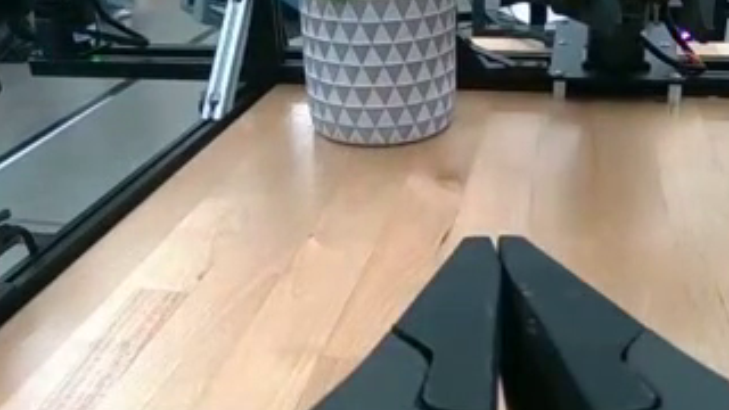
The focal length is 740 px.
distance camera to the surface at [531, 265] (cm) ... 9
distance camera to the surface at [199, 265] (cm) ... 48
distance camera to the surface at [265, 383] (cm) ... 37
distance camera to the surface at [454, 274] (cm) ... 9
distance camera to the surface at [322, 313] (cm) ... 42
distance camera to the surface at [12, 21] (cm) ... 82
